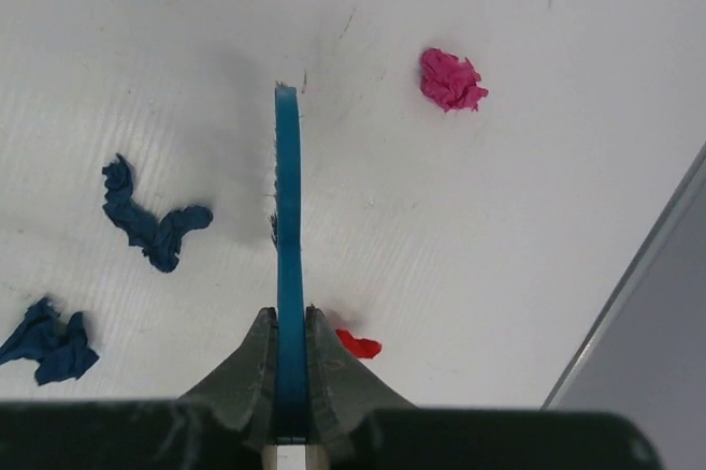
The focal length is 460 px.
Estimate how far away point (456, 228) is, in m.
0.32
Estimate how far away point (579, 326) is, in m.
0.37
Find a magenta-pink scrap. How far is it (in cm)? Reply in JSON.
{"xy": [451, 78], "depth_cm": 26.2}
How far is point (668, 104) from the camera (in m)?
0.32
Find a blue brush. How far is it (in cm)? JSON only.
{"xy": [288, 194], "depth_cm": 12.6}
